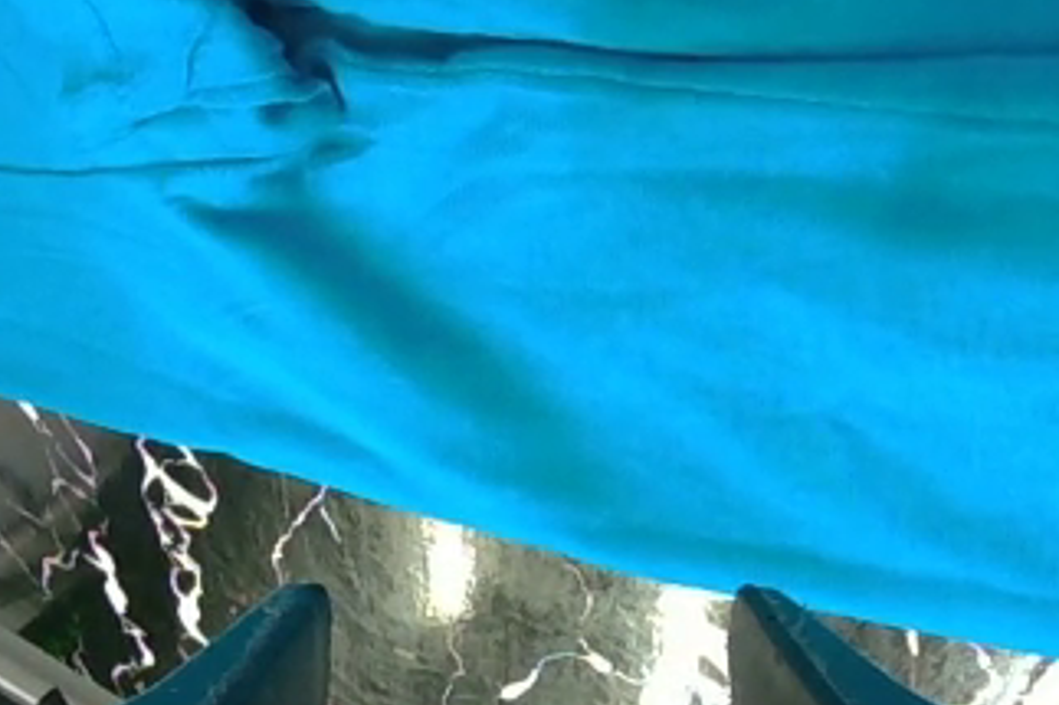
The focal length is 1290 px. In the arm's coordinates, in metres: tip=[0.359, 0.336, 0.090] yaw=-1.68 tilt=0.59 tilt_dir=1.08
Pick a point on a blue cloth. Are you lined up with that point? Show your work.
Blue cloth: at (926, 139)
Spot straight below the gripper: (779, 321)
Error right in the image ≈ 0.017 m
Error up in the image ≈ 0.034 m
Image right, in the arm's axes = (cos(yaw), sin(yaw)) = (cos(-1.68), sin(-1.68)) = (-0.109, -0.994)
Image up, in the arm's axes = (-sin(yaw), cos(yaw)) = (0.994, -0.109)
Move = error right × image right + error up × image up = 0.017 × (-0.109, -0.994) + 0.034 × (0.994, -0.109) = (0.032, -0.021) m
Target = tip + move = (0.359, 0.336) + (0.032, -0.021) = (0.391, 0.315) m
Distance to move = √(0.032² + (-0.021)²) = 0.038 m
Lined up (within 0.02 m)? 0.038 ≥ 0.02, so no
